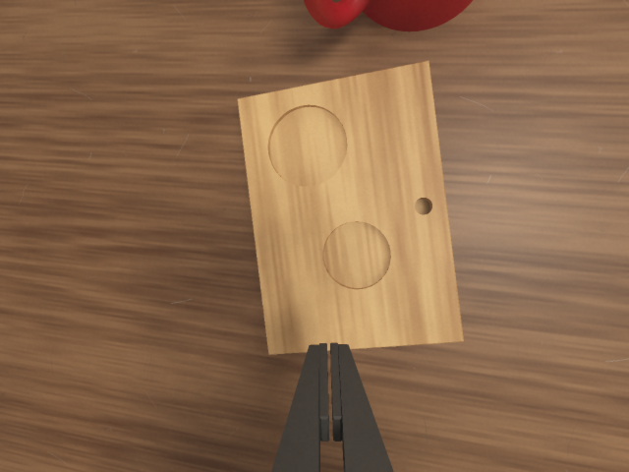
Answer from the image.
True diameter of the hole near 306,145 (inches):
1.6 in
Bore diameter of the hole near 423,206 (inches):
0.3 in
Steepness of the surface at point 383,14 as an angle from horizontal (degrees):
88°
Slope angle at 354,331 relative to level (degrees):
0°
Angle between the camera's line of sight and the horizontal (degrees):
79°
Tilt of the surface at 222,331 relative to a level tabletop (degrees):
0°
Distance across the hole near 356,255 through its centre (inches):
1.3 in
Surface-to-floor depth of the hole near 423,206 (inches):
0.4 in
